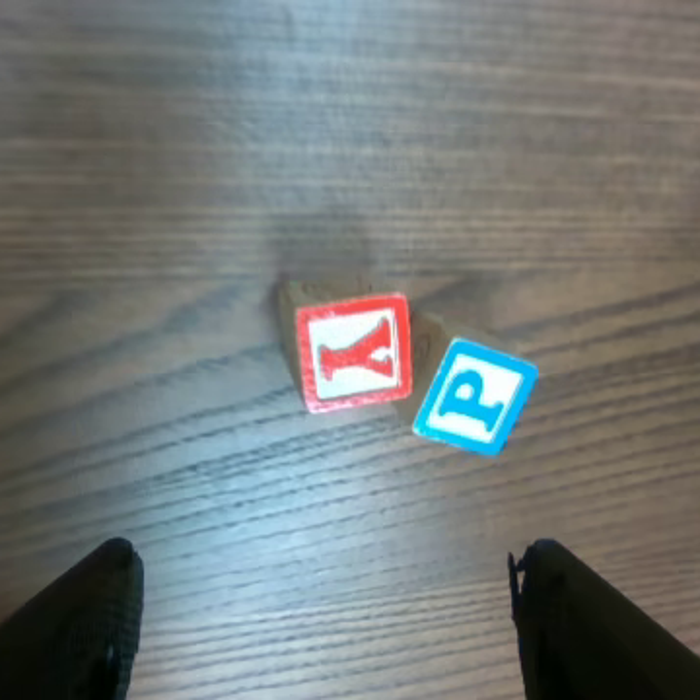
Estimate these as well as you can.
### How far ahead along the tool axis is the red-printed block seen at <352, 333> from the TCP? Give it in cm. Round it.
8

